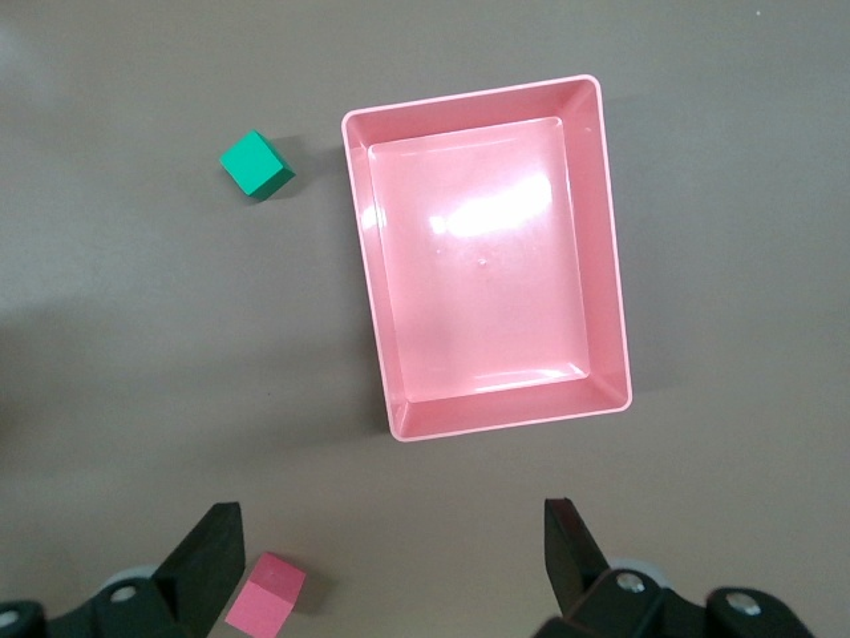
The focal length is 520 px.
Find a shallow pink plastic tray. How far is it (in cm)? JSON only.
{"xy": [482, 189], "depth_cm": 57.3}
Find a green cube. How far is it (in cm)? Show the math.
Position in the image: (253, 162)
Opposite edges: (236, 183), (275, 151)
Apparent size = sqrt((275 - 236)^2 + (183 - 151)^2) = 50 px
True size ≈ 5.2 cm
Distance = focal length * true size / apparent size = 520 * 5.2 / 50 = 54.1 cm
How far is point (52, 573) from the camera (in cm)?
63.9
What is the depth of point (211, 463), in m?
0.618
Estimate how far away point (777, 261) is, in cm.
57.9
